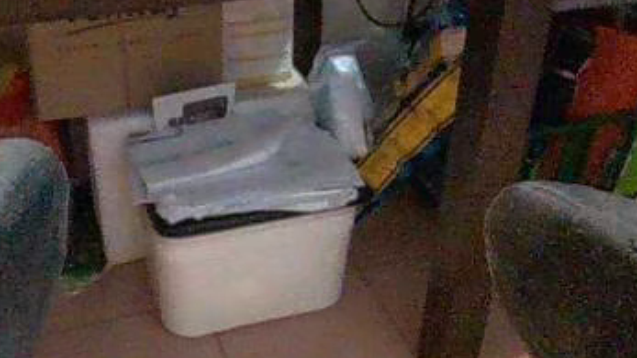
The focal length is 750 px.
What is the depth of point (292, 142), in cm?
115.2
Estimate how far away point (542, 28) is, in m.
0.79
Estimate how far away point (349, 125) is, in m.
1.23
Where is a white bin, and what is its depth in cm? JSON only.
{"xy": [265, 270], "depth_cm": 113.1}
